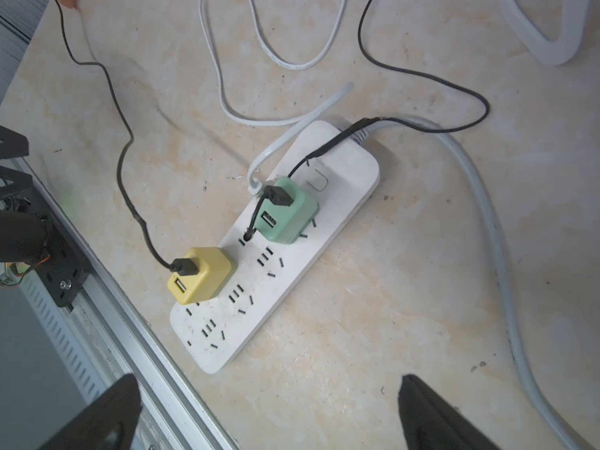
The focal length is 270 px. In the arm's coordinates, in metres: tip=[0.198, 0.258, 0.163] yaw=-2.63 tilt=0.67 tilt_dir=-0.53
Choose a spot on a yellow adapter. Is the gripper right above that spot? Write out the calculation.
Yellow adapter: pixel (202, 275)
Going straight down, the gripper lands at: (335, 302)
Error right in the picture ≈ -0.086 m
Error up in the picture ≈ 0.023 m
Picture right, in the arm's axes = (cos(yaw), sin(yaw)) = (cos(-2.63), sin(-2.63)) = (-0.872, -0.490)
Picture up, in the arm's axes = (-sin(yaw), cos(yaw)) = (0.490, -0.872)
Move = error right × picture right + error up × picture up = -0.086 × (-0.872, -0.490) + 0.023 × (0.490, -0.872) = (0.086, 0.022) m
Goal = tip + move = (0.198, 0.258) + (0.086, 0.022) = (0.284, 0.280) m
Distance to move = √(0.086² + 0.022²) = 0.089 m
Lined up (within 0.02 m)? 0.089 ≥ 0.02, so no
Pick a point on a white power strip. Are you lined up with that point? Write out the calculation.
White power strip: pixel (291, 258)
Going straight down, the gripper lands at: (335, 302)
Error right in the picture ≈ -0.030 m
Error up in the picture ≈ 0.034 m
Picture right, in the arm's axes = (cos(yaw), sin(yaw)) = (cos(-2.63), sin(-2.63)) = (-0.872, -0.490)
Picture up, in the arm's axes = (-sin(yaw), cos(yaw)) = (0.490, -0.872)
Move = error right × picture right + error up × picture up = -0.030 × (-0.872, -0.490) + 0.034 × (0.490, -0.872) = (0.043, -0.015) m
Goal = tip + move = (0.198, 0.258) + (0.043, -0.015) = (0.241, 0.243) m
Distance to move = √(0.043² + (-0.015)²) = 0.046 m
Lined up (within 0.02 m)? 0.046 ≥ 0.02, so no
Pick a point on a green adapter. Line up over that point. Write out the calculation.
Green adapter: pixel (289, 213)
Going straight down, the gripper lands at: (335, 302)
Error right in the picture ≈ -0.018 m
Error up in the picture ≈ 0.063 m
Picture right, in the arm's axes = (cos(yaw), sin(yaw)) = (cos(-2.63), sin(-2.63)) = (-0.872, -0.490)
Picture up, in the arm's axes = (-sin(yaw), cos(yaw)) = (0.490, -0.872)
Move = error right × picture right + error up × picture up = -0.018 × (-0.872, -0.490) + 0.063 × (0.490, -0.872) = (0.047, -0.046) m
Goal = tip + move = (0.198, 0.258) + (0.047, -0.046) = (0.245, 0.212) m
Distance to move = √(0.047² + (-0.046)²) = 0.066 m
Lined up to begin with (within 0.02 m)? 0.066 ≥ 0.02, so no
